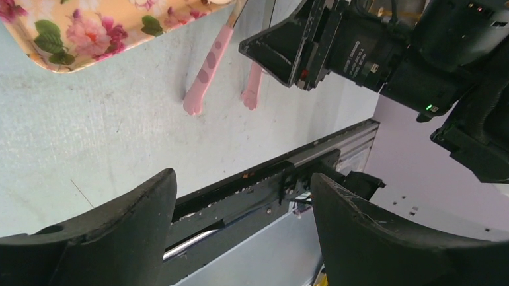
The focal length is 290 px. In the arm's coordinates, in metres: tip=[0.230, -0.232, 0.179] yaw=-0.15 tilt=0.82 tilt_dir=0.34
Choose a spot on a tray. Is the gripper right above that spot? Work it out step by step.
Tray: at (71, 30)
Spot straight below the gripper: (113, 92)
Error right in the picture ~ -0.022 m
Error up in the picture ~ 0.056 m
Picture right, in the arm's axes = (cos(yaw), sin(yaw)) = (cos(-0.15), sin(-0.15)) = (0.989, -0.149)
Picture up, in the arm's axes = (-sin(yaw), cos(yaw)) = (0.149, 0.989)
Move = error right * picture right + error up * picture up = -0.022 * (0.989, -0.149) + 0.056 * (0.149, 0.989) = (-0.013, 0.059) m
Target = tip + move = (0.230, -0.232) + (-0.013, 0.059) = (0.217, -0.173) m
Distance to move = sqrt((-0.013)**2 + 0.059**2) = 0.060 m
Lined up (within 0.02 m)? 0.060 >= 0.02, so no
